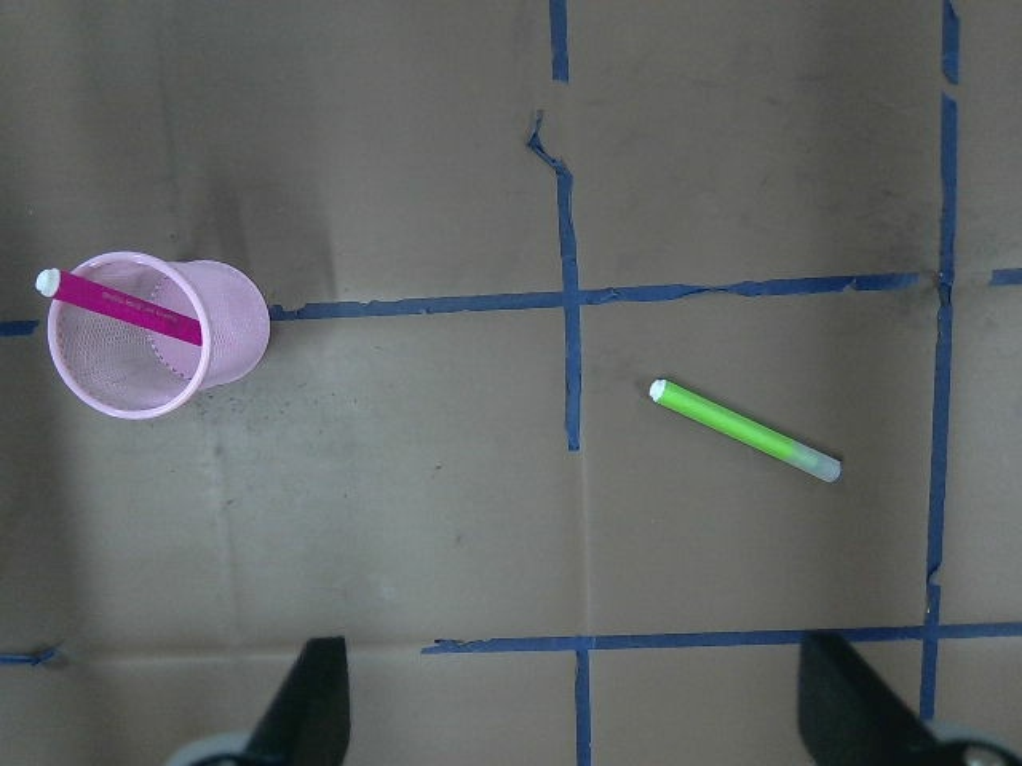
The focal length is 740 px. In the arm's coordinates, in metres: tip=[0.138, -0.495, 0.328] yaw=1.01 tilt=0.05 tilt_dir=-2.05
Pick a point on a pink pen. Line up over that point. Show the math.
Pink pen: pixel (61, 286)
Going straight down, the gripper lands at: (557, 421)
Offset right in the image ≈ -0.253 m
Offset up in the image ≈ 0.090 m
Image right, in the arm's axes = (cos(yaw), sin(yaw)) = (cos(1.01), sin(1.01)) = (0.532, 0.847)
Image up, in the arm's axes = (-sin(yaw), cos(yaw)) = (-0.847, 0.532)
Move = offset right * image right + offset up * image up = -0.253 * (0.532, 0.847) + 0.090 * (-0.847, 0.532) = (-0.211, -0.166) m
Goal = tip + move = (0.138, -0.495) + (-0.211, -0.166) = (-0.073, -0.661) m
Distance to move = sqrt((-0.211)^2 + (-0.166)^2) = 0.268 m
Lined up before the move (within 0.02 m)? 0.268 >= 0.02, so no
